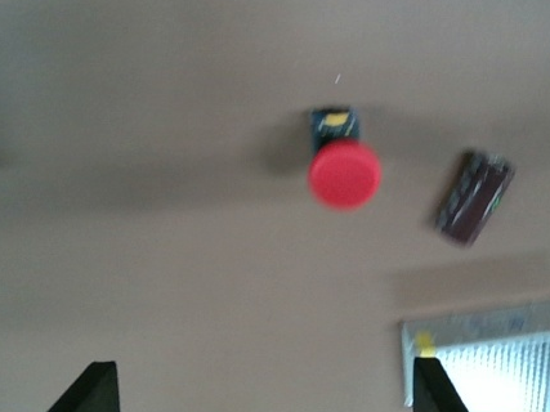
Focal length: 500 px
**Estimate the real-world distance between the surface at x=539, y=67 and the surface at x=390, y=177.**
4.7 in

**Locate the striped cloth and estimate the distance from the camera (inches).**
Not visible

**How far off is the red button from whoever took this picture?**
10.3 in

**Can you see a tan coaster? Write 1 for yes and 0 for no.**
0

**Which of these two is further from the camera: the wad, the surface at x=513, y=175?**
Not in the image

